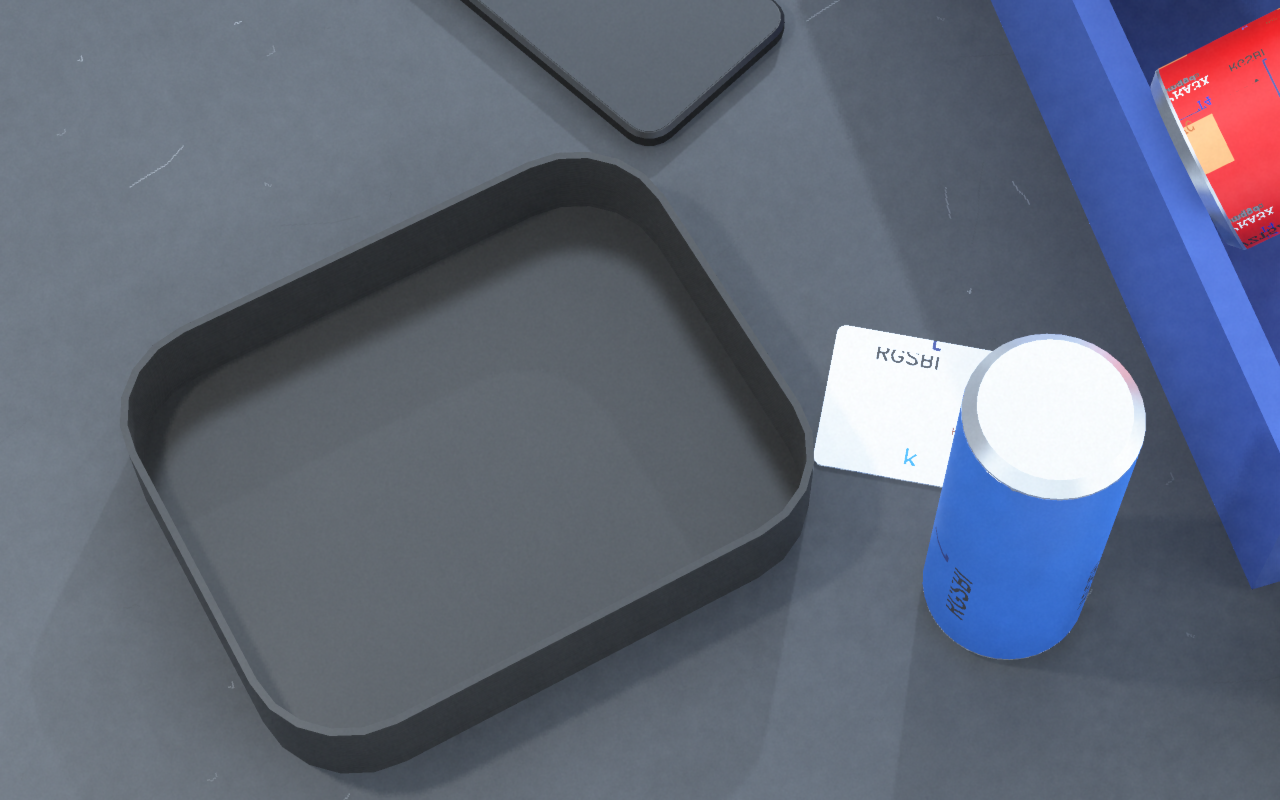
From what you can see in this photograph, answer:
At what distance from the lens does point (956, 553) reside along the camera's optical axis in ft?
2.838

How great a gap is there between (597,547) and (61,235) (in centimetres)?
22.4

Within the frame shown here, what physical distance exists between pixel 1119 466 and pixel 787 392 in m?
0.149

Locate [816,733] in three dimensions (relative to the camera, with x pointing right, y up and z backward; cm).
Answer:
(5.7, -10.7, -90.6)

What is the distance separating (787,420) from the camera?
93.3 cm

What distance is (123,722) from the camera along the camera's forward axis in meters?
0.908

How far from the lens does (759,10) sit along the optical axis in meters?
1.020

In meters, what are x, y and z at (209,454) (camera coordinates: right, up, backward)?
(-0.145, -0.018, -0.947)

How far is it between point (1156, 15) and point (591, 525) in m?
0.287

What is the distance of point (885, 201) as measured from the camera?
99.4 cm

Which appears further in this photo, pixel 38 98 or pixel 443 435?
pixel 38 98

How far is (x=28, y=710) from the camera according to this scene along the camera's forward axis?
0.910 m

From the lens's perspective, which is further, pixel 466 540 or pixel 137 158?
pixel 137 158

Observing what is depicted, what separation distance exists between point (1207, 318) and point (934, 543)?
0.373 ft

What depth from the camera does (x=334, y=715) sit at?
2.972ft

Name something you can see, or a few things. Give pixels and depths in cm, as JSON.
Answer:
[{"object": "can", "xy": [1030, 493], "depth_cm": 80.1}]

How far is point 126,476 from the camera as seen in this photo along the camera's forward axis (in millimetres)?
947
